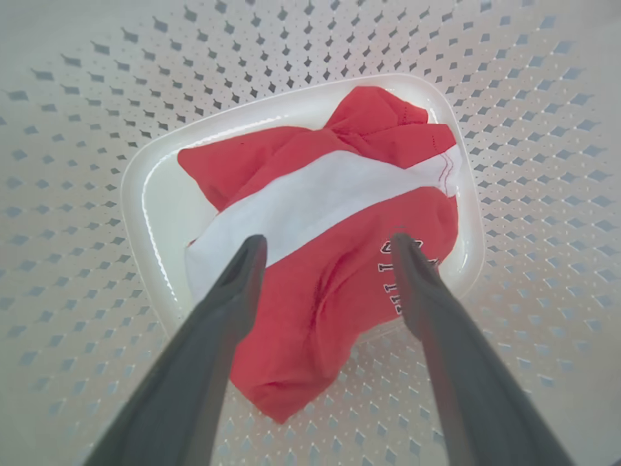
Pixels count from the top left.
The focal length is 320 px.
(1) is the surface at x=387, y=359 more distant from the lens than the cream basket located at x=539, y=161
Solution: Yes
